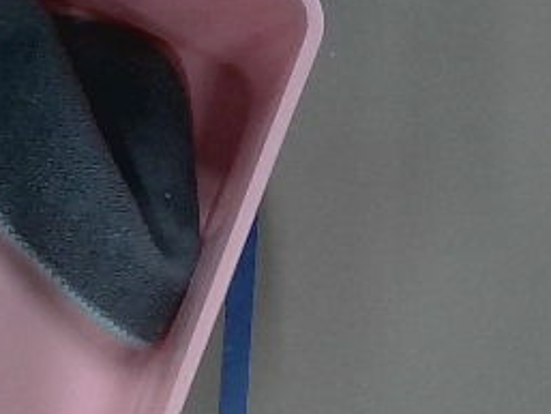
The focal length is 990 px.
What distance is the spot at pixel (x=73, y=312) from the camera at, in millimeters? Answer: approx. 352 millimeters
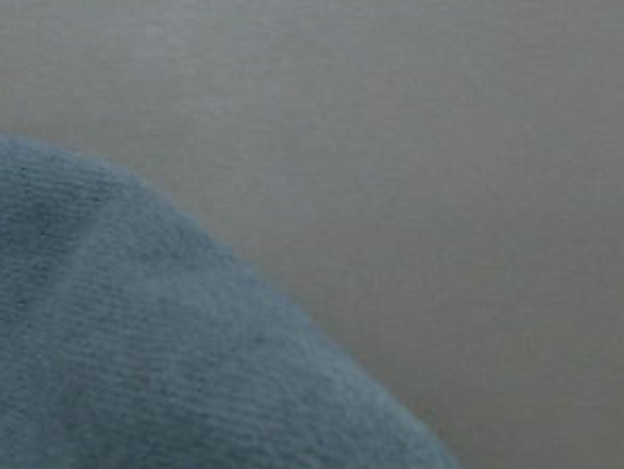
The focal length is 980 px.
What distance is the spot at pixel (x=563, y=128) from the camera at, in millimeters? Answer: approx. 290 millimeters
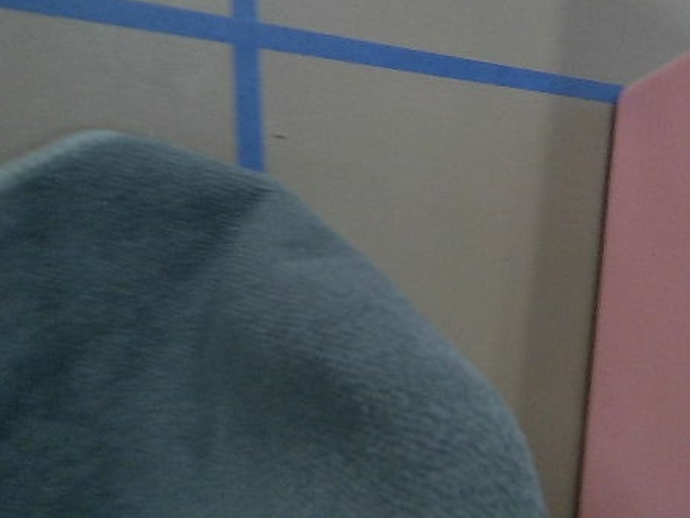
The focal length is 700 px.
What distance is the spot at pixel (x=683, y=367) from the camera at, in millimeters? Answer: approx. 256 millimeters
